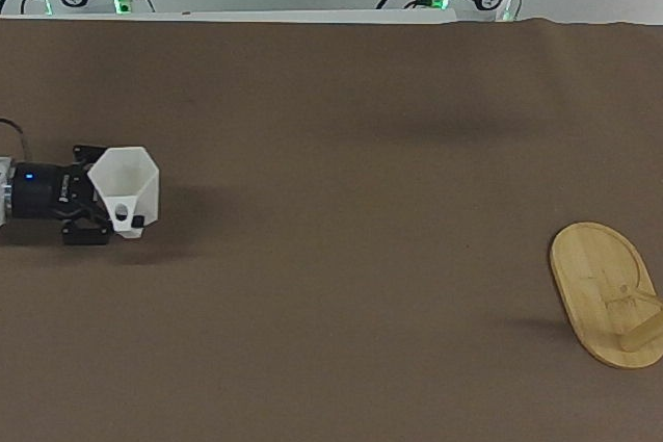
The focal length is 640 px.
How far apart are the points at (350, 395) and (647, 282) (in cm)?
47.3
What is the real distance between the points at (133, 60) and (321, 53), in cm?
35.0
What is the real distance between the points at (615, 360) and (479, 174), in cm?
32.9
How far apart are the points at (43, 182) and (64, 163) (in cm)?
23.4
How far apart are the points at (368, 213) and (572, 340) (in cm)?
33.2
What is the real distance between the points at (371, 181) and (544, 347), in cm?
34.5
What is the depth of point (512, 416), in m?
0.829
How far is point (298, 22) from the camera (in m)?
1.247
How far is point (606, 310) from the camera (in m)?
0.902
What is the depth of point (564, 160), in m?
1.067
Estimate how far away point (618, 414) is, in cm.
83.3
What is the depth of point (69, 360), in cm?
86.2
